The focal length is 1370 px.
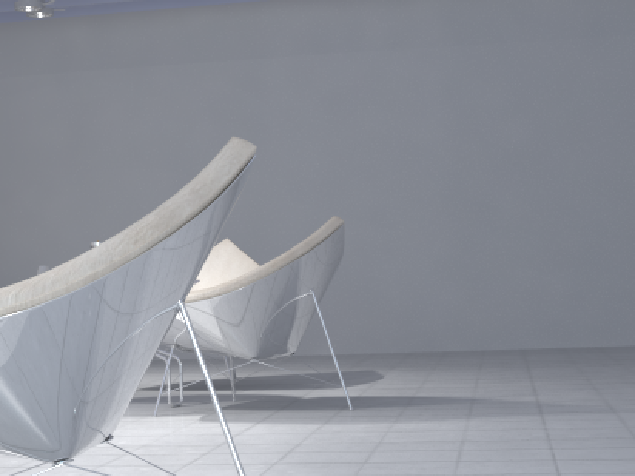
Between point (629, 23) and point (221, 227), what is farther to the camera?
point (629, 23)

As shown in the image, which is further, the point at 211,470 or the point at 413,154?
the point at 413,154

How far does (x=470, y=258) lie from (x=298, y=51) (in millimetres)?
1901

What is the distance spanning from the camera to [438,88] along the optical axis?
9.62 m

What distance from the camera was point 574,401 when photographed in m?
5.39

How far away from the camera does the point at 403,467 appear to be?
3623 millimetres

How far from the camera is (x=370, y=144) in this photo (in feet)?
31.7

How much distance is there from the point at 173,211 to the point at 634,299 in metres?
7.57

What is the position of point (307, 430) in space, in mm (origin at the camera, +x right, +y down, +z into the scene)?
(-36, 651, 4626)

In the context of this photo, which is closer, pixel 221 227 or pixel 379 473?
pixel 221 227

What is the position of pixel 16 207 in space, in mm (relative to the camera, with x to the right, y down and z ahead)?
(-2234, -229, 10001)

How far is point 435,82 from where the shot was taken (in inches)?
379

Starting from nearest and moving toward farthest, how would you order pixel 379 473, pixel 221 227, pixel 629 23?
pixel 221 227 < pixel 379 473 < pixel 629 23

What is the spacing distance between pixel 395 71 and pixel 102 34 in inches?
85.1

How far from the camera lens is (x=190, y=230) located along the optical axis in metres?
2.26

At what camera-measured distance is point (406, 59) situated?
9.66 metres

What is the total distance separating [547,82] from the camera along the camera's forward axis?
952cm

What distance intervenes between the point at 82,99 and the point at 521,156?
3183 mm

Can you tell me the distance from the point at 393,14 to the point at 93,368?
7.74 meters

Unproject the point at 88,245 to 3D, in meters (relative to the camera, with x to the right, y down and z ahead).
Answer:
(-1.68, 0.06, 9.92)

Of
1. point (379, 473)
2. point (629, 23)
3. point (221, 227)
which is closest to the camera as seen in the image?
point (221, 227)

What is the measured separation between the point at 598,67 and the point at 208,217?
24.8 feet

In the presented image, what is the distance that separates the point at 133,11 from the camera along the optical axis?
9.48 meters
